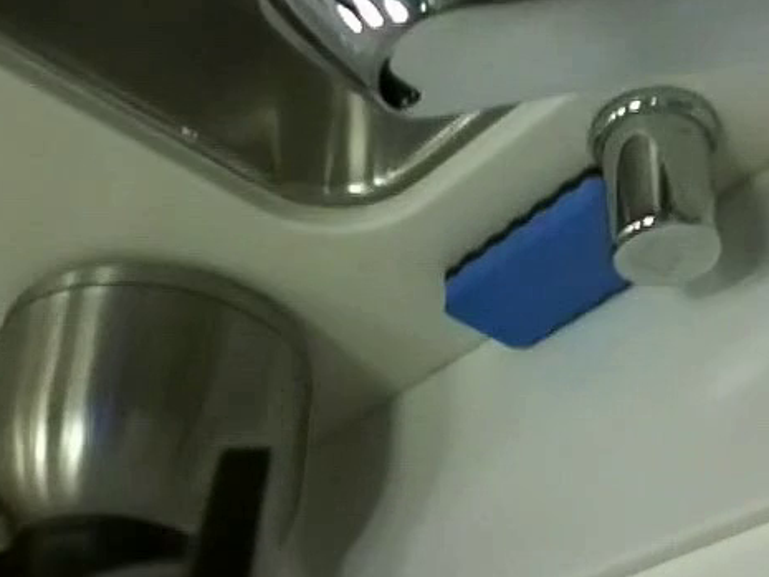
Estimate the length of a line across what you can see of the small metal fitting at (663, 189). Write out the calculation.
Actual span ≈ 4.2 cm
Edge pixels: (606, 189), (716, 189)
Span in the image = 716 - 606 = 110 px
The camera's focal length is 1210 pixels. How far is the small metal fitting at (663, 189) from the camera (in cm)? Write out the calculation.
Distance from the camera = focal length · actual span / span in the image = 1210 · 4.2 / 110 = 46.2 cm
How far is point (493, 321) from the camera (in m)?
0.574
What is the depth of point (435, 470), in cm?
61.1
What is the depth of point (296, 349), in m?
0.611
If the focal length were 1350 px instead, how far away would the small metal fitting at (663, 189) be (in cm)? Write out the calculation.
Distance from the camera = focal length · actual span / span in the image = 1350 · 4.2 / 110 = 51.5 cm
